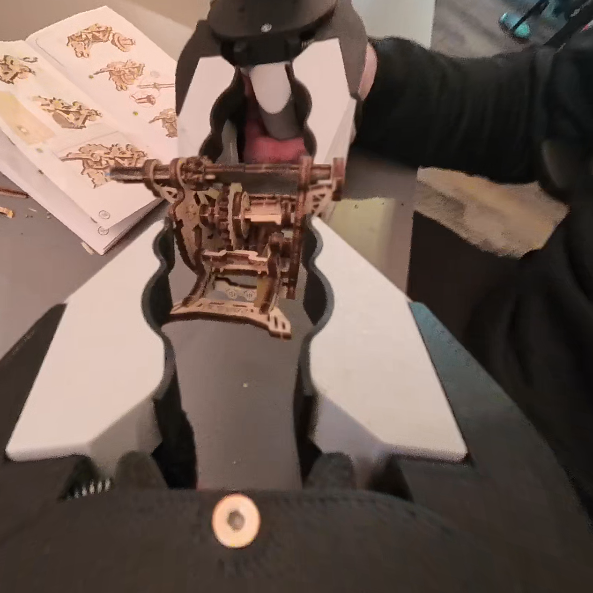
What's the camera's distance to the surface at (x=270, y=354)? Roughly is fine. 26 cm.
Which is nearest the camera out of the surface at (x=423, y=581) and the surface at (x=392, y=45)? The surface at (x=423, y=581).
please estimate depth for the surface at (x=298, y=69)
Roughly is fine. 18 cm.
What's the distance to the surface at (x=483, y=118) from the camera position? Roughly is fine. 36 cm.
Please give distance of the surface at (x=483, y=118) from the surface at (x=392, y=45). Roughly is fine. 11 cm.
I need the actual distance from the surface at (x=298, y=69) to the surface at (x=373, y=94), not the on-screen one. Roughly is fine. 15 cm.
